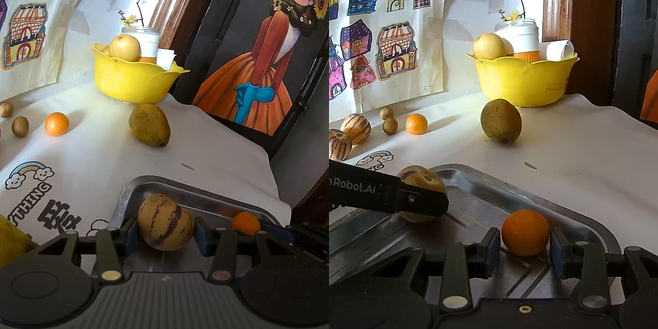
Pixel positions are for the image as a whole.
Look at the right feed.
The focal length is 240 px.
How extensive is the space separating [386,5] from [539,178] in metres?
0.389

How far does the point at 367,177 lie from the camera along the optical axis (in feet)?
0.325

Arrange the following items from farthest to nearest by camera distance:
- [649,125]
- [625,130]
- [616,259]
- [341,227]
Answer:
1. [649,125]
2. [625,130]
3. [341,227]
4. [616,259]

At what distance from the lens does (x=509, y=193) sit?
19.9 centimetres

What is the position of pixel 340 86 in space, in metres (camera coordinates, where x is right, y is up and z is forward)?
(-0.267, 0.134, 0.331)

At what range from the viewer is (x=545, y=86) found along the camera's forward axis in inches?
14.91

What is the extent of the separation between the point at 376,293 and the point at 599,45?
2.089ft

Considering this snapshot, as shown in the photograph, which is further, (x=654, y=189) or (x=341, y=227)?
(x=654, y=189)

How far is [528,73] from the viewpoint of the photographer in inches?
14.01

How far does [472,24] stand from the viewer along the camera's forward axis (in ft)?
1.450

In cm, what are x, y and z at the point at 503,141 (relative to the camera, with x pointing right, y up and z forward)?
(1.2, 2.8, 29.2)

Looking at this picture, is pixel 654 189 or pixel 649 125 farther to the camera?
pixel 649 125

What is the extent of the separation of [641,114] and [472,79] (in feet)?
1.650

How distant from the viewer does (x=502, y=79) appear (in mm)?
377

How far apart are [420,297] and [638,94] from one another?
729mm

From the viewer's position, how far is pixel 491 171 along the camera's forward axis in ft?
0.846

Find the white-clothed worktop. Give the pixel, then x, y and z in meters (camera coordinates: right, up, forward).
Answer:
[586, 148], at (0.119, 0.022, 0.291)

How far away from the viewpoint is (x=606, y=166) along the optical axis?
9.94 inches
